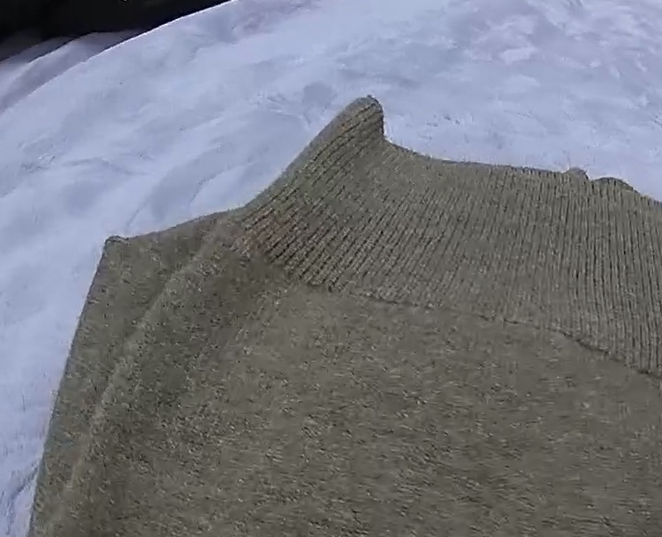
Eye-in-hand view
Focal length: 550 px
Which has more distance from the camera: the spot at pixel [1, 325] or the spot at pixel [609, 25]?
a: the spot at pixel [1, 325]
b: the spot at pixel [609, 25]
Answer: b
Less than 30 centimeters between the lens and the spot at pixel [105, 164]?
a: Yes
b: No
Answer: a
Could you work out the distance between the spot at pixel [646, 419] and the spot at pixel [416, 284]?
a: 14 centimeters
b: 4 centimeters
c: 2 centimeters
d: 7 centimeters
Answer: d
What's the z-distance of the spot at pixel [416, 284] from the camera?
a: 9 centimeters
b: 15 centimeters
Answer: b
